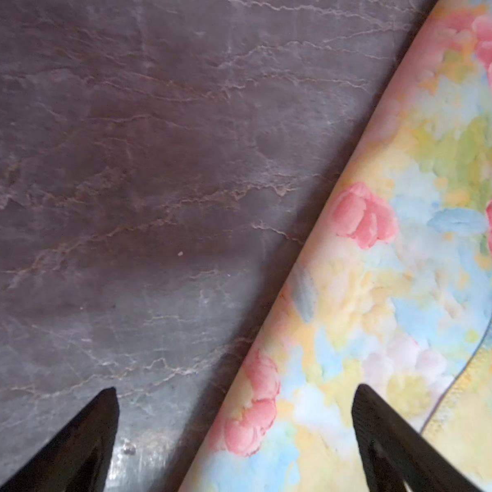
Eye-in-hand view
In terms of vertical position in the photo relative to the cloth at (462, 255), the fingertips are further down.
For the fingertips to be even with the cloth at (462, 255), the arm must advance 2.6 in.
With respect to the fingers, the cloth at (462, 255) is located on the right.
